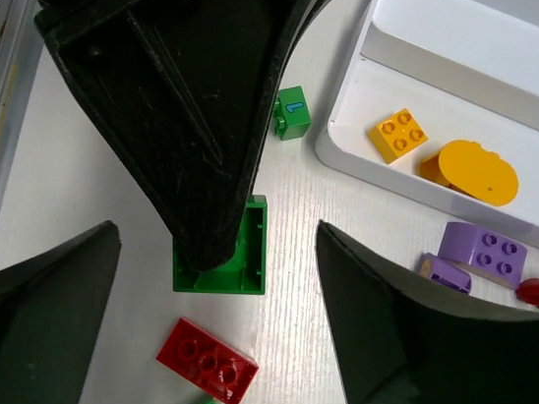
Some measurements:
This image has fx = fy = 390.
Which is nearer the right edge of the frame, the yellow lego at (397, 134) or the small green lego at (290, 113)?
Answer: The yellow lego.
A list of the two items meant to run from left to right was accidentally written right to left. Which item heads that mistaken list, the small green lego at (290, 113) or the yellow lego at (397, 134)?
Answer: The yellow lego.
